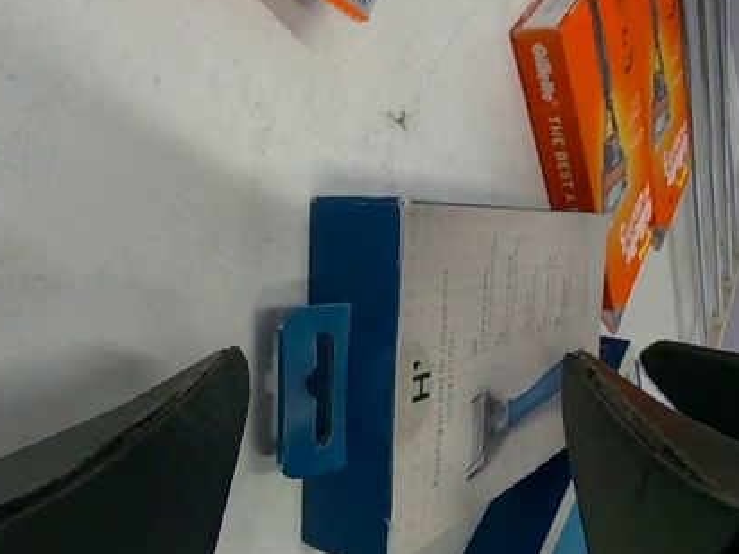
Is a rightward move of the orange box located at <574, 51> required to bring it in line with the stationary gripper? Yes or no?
no
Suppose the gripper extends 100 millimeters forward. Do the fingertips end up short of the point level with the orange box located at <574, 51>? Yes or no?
yes
